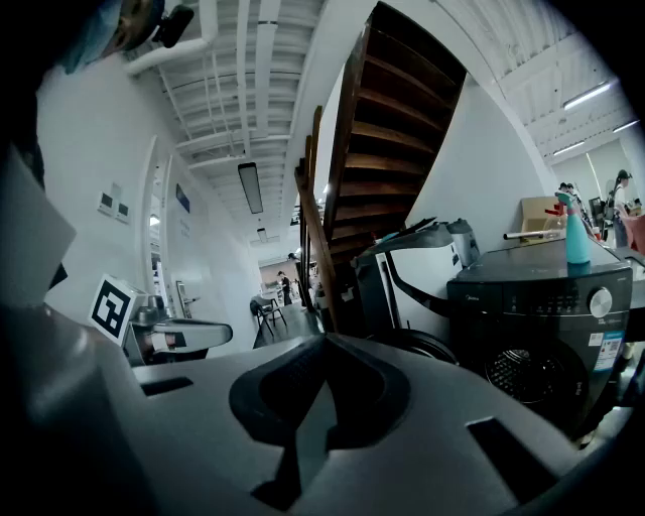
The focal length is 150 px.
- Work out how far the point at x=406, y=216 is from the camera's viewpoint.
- approx. 6.5 ft
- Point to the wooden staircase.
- x=389, y=141
